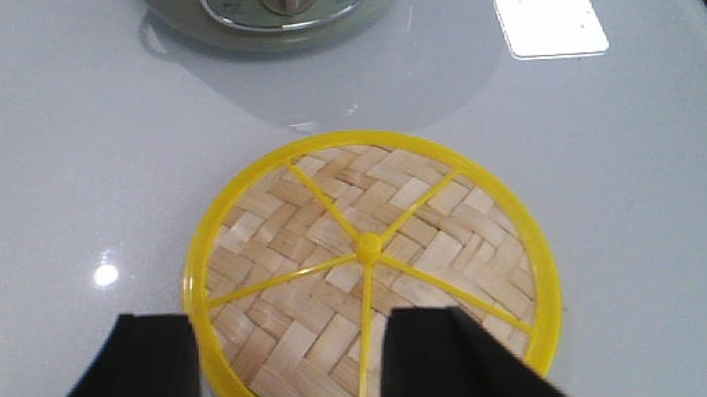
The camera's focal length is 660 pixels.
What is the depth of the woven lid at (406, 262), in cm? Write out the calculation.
Real size ≈ 22.1 cm
Edges: (215, 392), (510, 192)
Size in pixels = √((510 - 215)² + (392 - 192)²) = 356 px
Distance from the camera = focal length · real size / size in pixels = 660 · 22.1 / 356 = 41.0 cm
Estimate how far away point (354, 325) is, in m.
0.36
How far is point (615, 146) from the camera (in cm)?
47.1
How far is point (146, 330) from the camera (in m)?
0.10
